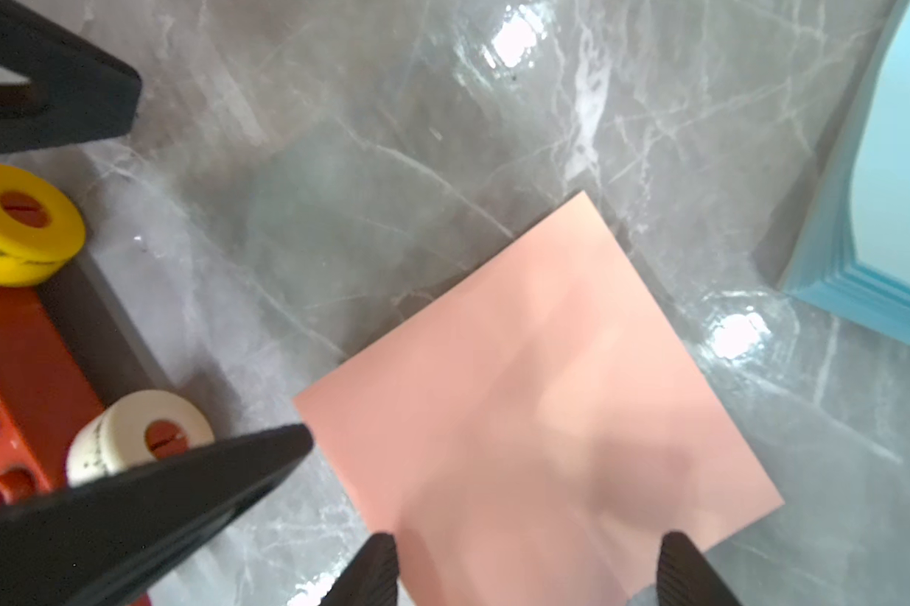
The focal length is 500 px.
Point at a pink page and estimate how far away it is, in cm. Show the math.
Pixel: (526, 432)
Edge pixels: (435, 300), (627, 599)
Size in the image = √((627 − 435)² + (599 − 300)²) = 355 px
True size ≈ 7.8 cm
Depth = focal length × true size / size in the image = 500 × 7.8 / 355 = 11.0 cm
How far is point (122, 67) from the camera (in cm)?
9.6
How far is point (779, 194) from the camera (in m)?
0.110
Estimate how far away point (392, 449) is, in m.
0.112
